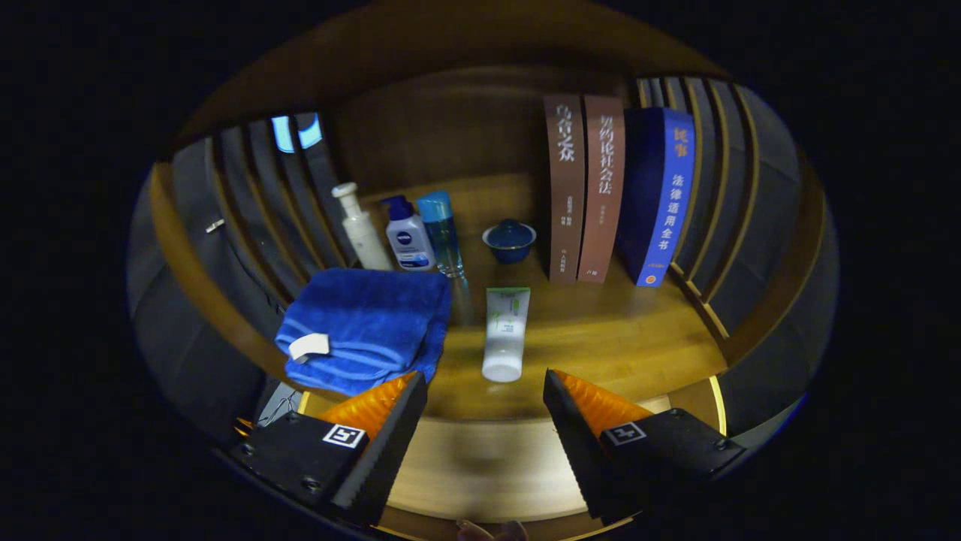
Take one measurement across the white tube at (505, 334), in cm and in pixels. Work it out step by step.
Real size ≈ 3.6 cm
Endpoints: (486, 333), (525, 335)
Apparent size = sqrt((525 - 486)^2 + (335 - 333)^2) = 39 px
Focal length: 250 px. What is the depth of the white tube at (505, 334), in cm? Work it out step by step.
Depth = focal length * real size / apparent size = 250 * 3.6 / 39 = 23.1 cm
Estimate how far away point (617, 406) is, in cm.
8.6
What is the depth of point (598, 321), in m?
0.25
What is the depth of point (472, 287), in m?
0.33
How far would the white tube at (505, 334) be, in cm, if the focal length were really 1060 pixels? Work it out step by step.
Depth = focal length * real size / apparent size = 1060 * 3.6 / 39 = 97.8 cm
